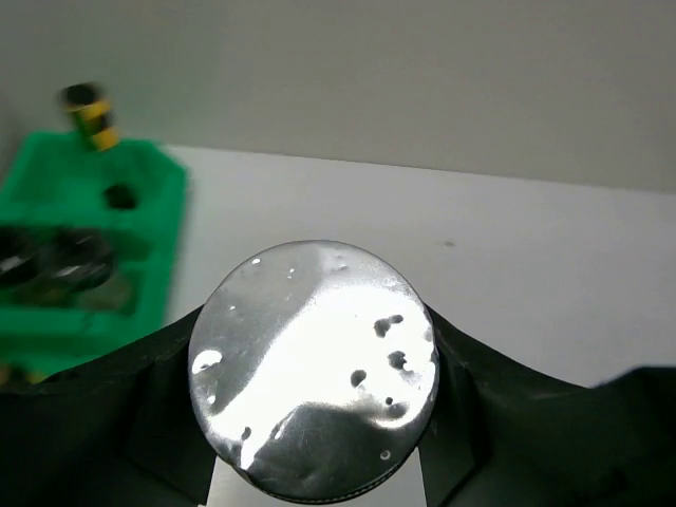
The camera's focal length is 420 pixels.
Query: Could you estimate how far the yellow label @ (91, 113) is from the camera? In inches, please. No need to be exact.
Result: 17
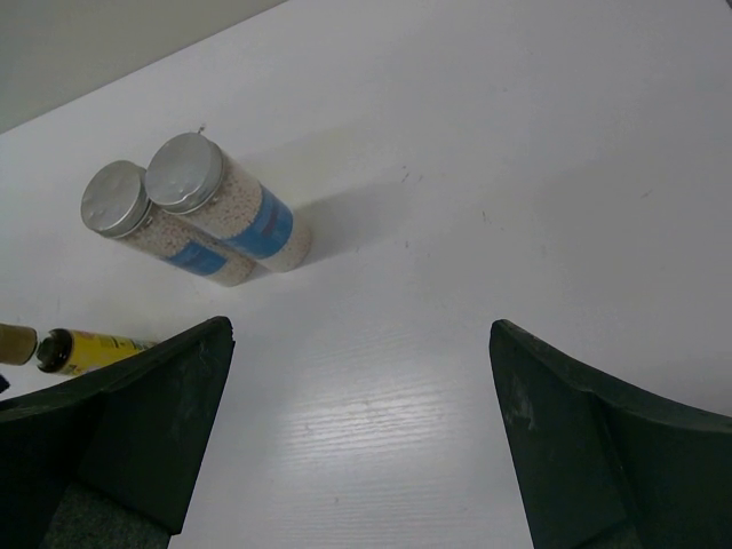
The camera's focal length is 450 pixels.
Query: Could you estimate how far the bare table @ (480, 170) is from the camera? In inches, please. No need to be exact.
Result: 16
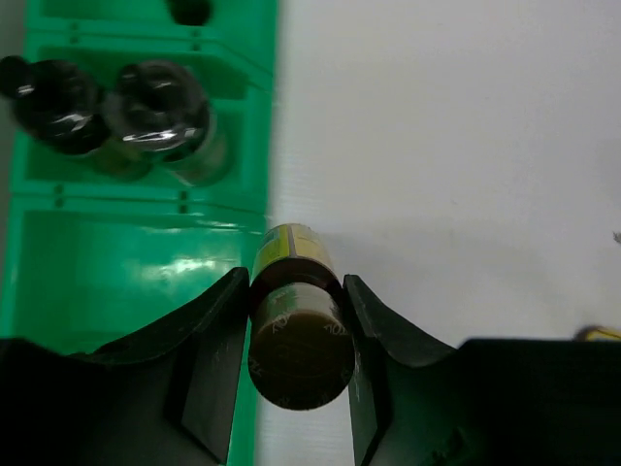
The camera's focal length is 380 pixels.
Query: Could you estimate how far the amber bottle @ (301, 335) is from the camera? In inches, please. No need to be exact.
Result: 4
